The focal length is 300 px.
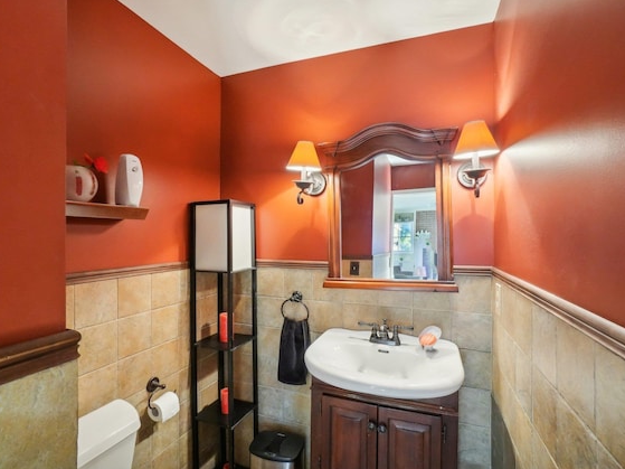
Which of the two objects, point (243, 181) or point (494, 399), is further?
point (243, 181)

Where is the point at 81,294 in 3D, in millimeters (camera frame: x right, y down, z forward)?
(-957, 250, 1214)

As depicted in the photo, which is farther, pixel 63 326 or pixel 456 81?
pixel 456 81

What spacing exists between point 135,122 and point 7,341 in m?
1.27

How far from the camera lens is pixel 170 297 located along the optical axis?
1673 millimetres

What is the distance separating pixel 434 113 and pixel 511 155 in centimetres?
54

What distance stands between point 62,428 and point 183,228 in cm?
129

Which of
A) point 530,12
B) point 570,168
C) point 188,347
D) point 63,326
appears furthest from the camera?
point 188,347

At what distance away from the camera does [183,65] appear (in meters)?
1.80

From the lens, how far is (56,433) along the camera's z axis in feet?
1.98

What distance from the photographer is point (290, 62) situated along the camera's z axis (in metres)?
1.95

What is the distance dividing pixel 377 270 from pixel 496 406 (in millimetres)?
853

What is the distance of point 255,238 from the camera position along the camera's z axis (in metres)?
1.99

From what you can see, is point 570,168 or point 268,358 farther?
point 268,358

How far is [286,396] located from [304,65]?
2.14 metres

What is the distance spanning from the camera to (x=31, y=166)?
0.58 metres

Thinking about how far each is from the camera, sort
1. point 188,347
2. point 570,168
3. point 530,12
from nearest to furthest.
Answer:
point 570,168 → point 530,12 → point 188,347

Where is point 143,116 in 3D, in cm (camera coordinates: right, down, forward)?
(-88, -61, 154)

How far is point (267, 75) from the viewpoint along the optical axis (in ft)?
6.59

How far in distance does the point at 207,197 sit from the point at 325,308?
3.48 feet

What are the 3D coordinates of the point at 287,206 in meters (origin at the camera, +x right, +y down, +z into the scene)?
(-0.16, -0.18, 1.94)

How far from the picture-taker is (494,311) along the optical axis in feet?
4.97

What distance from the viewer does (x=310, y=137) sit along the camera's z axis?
1.91 metres
